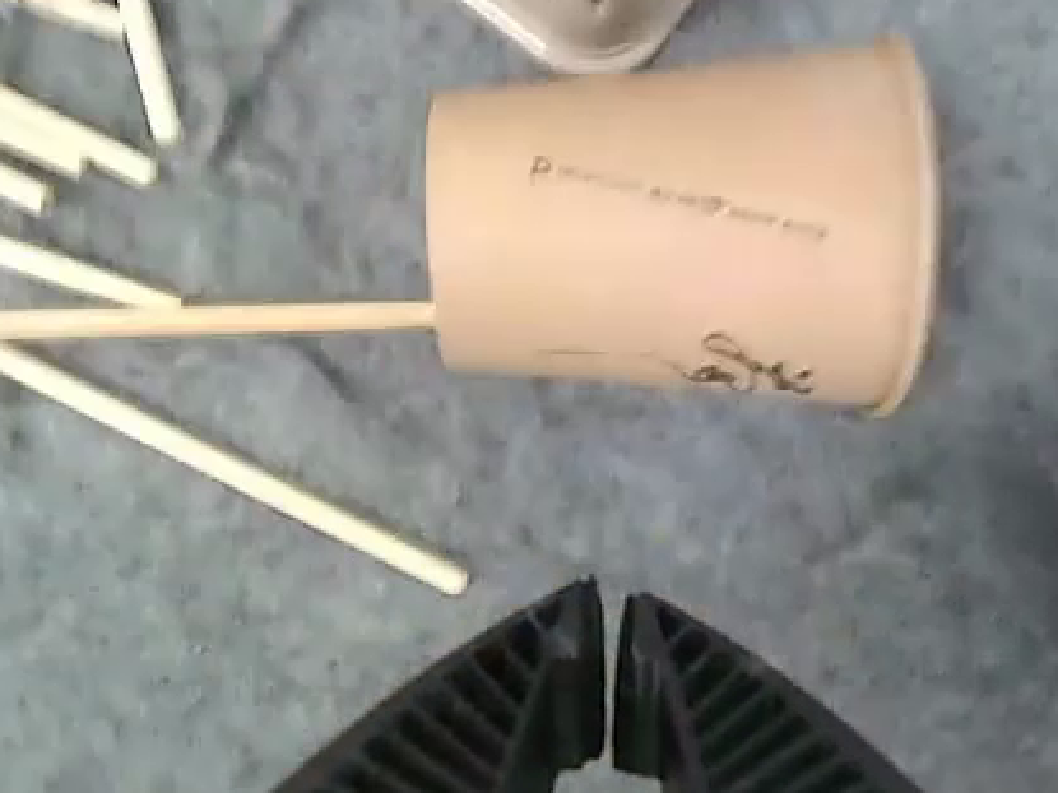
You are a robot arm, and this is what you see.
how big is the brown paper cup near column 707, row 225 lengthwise 8.5 cm.
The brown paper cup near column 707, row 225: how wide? 5.5 cm.
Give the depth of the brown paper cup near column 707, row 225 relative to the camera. 19.4 cm.
